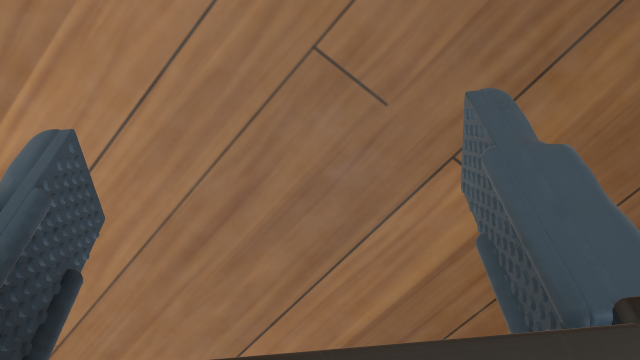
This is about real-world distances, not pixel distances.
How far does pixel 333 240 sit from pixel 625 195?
0.48 meters

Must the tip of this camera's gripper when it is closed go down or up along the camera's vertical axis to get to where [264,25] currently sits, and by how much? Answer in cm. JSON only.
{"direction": "up", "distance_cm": 20.4}

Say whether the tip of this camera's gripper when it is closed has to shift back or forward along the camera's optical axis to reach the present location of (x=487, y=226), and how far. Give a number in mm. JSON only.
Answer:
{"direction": "back", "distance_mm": 19}

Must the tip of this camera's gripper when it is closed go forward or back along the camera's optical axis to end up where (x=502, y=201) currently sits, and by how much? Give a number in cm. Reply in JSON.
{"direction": "back", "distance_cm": 4.3}

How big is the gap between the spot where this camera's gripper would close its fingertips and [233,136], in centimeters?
75.7

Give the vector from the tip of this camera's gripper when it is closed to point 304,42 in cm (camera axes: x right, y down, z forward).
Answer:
(-1.0, -18.4, 67.1)

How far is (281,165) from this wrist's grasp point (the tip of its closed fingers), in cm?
77.6

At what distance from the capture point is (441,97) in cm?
87.4

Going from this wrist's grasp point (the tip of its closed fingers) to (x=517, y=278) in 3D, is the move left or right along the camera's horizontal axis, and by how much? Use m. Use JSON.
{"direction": "right", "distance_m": 0.049}

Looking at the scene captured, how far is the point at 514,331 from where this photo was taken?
0.363 feet

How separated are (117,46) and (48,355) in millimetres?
769

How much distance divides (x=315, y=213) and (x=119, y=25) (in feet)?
1.34

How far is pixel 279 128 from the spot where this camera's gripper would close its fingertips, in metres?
0.75

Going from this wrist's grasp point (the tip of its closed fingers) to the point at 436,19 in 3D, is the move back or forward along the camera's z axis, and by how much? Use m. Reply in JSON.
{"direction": "forward", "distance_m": 0.659}

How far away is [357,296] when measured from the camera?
1077 millimetres

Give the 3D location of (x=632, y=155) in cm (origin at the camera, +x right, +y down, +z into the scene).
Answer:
(48.8, -3.8, 93.4)

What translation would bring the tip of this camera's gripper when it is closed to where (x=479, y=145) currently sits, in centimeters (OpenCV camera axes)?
(4.7, -0.2, -2.1)

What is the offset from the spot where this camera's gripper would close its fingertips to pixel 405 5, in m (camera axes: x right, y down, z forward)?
(0.126, -0.228, 0.648)

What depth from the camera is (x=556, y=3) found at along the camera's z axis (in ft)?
2.64

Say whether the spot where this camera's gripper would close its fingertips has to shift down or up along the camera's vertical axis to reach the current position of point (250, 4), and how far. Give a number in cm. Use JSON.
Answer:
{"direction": "up", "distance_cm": 22.7}
